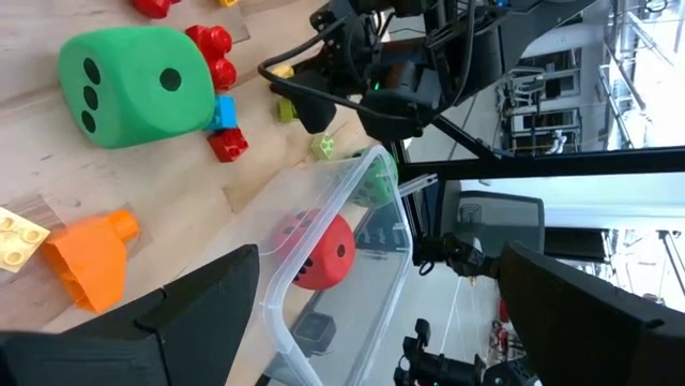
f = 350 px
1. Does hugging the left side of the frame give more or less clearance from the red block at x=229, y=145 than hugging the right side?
Less
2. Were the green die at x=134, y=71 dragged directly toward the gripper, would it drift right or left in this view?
Right
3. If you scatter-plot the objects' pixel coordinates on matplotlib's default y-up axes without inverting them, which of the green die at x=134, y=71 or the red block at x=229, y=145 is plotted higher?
The red block
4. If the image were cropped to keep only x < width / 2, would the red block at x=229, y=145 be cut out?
No
